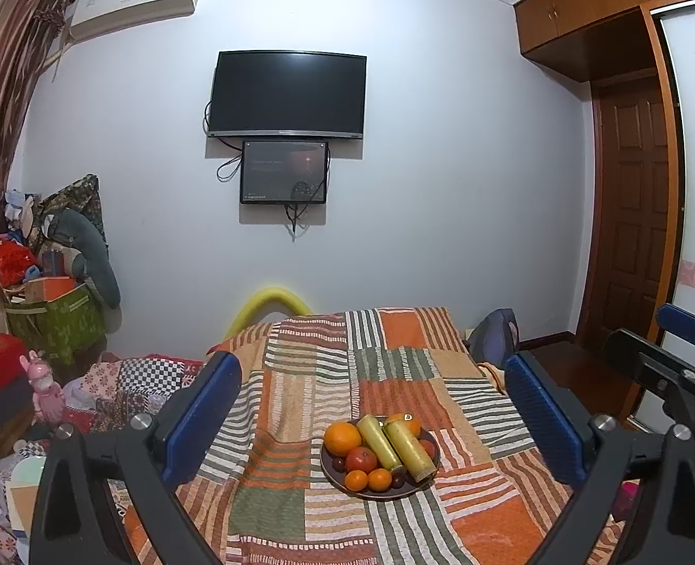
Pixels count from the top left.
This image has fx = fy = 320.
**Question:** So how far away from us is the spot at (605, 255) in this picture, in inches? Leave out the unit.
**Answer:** 66.0

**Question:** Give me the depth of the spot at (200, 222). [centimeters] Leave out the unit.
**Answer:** 139.4

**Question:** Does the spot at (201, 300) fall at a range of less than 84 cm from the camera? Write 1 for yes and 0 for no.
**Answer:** 0

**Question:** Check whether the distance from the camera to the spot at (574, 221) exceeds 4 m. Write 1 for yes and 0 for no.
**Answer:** 0

